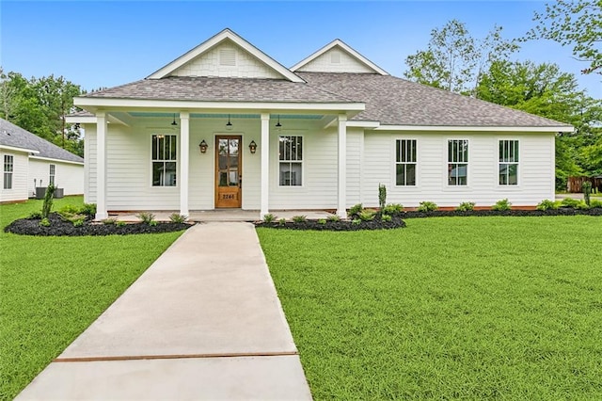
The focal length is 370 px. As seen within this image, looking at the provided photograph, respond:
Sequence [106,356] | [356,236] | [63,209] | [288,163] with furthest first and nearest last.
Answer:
1. [288,163]
2. [63,209]
3. [356,236]
4. [106,356]

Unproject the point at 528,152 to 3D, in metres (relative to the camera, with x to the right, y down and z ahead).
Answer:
(8.32, -1.77, 13.55)

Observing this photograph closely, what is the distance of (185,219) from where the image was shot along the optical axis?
31.0 feet

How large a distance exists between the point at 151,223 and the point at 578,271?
8221 mm

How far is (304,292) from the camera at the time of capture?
4.12 m

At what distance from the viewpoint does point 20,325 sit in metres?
3.16

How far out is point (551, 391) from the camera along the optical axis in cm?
222

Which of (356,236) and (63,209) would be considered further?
(63,209)

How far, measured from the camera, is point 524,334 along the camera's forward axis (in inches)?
119

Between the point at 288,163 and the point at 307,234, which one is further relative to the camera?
the point at 288,163

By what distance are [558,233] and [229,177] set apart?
9.18 metres

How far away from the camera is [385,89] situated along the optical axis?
1559cm

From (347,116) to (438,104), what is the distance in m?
6.33

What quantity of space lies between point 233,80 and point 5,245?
23.1ft

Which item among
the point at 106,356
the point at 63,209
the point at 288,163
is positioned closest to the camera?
the point at 106,356

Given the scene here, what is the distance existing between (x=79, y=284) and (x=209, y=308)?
1.94 metres

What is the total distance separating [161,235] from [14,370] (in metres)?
5.64

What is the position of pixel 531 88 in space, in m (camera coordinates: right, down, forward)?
(17.63, -8.58, 28.25)

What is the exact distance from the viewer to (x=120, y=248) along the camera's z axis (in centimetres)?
654

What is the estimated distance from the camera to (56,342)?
9.30 ft

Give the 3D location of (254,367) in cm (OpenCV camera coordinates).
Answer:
(-30, 109, 241)

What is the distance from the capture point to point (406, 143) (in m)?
13.2

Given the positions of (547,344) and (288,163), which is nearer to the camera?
(547,344)
